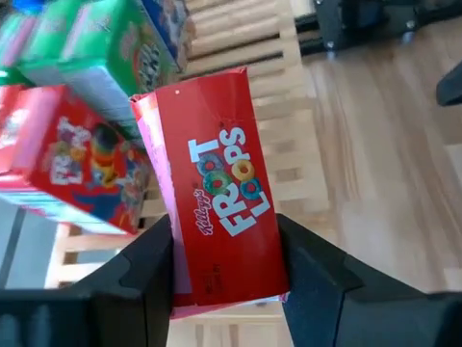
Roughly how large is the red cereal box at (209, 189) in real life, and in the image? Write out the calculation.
True size ≈ 6.4 cm
Endpoints: (187, 81), (232, 302)
Size in the image = √((232 - 187)² + (302 - 81)²) = 226 px
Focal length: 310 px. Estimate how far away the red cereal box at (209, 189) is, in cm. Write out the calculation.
Distance from the camera = focal length × true size / size in the image = 310 × 6.4 / 226 = 8.8 cm
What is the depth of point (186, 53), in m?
0.349
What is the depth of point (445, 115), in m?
0.393
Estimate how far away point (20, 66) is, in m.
0.233
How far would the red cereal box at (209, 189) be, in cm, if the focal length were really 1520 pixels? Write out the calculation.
Distance from the camera = focal length × true size / size in the image = 1520 × 6.4 / 226 = 43.0 cm
